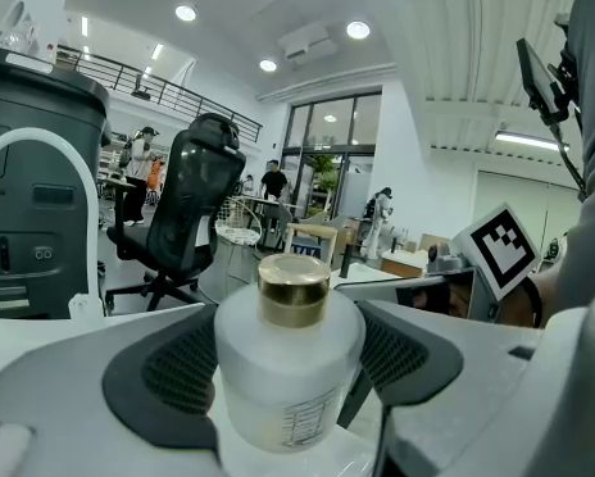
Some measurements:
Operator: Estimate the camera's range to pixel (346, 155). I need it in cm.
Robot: ~511.8 centimetres
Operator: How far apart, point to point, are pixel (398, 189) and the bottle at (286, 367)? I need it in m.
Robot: ~4.944 metres
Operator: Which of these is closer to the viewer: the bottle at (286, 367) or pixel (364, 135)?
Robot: the bottle at (286, 367)
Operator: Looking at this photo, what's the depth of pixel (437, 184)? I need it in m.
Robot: ~3.731 metres
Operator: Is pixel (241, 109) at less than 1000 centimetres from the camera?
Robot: yes
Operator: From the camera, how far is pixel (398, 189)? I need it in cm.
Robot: ~422.0 centimetres
